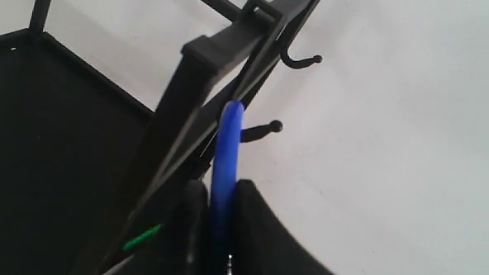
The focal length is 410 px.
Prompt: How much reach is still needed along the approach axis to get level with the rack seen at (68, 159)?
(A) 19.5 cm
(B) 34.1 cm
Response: (A) 19.5 cm

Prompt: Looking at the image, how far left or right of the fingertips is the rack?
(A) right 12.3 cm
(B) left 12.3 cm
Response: (B) left 12.3 cm

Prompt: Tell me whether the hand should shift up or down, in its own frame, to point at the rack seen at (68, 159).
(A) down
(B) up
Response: (A) down

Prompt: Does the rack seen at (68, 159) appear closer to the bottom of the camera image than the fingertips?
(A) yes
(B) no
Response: (B) no

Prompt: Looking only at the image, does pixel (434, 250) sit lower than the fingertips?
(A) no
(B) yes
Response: (B) yes

